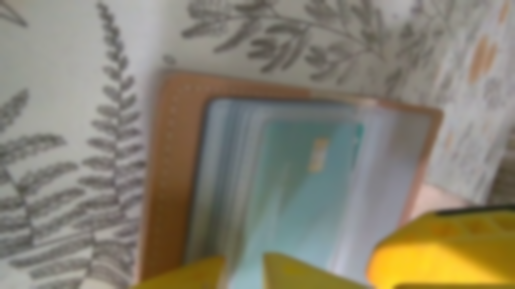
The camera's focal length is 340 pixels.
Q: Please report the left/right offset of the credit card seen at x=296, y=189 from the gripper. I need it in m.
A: right: 0.016 metres
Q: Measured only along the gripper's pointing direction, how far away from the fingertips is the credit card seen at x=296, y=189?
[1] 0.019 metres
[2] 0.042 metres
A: [1]
